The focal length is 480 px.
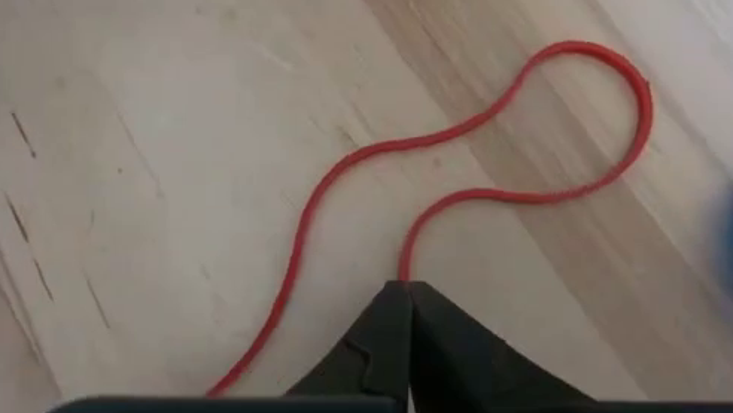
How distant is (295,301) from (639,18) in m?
0.112

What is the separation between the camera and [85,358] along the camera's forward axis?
106mm

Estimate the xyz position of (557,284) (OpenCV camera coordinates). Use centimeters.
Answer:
(4.4, 1.8, 11.0)

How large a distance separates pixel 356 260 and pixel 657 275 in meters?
0.070

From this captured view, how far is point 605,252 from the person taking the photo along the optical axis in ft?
0.366

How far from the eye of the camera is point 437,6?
0.407 ft

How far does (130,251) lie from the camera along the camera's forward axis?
11.1cm

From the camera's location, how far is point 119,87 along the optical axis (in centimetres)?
12.0

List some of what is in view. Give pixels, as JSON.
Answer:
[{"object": "red rubber band", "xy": [404, 263]}]

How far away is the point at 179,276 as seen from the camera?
4.34 inches

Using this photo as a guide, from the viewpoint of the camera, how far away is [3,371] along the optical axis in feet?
0.347

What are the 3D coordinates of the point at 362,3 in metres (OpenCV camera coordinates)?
(-0.001, -0.052, 0.124)

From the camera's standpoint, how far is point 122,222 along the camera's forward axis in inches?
4.44

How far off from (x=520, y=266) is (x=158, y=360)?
0.085 m

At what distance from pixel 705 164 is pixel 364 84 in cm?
8.5
